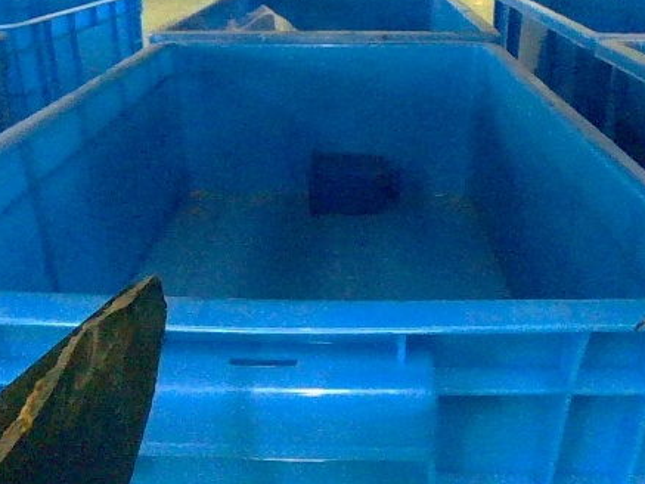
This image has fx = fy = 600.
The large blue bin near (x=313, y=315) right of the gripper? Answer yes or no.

no

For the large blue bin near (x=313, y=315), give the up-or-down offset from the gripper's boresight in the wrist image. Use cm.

5.4cm down

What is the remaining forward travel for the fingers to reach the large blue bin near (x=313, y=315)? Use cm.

~5.2cm

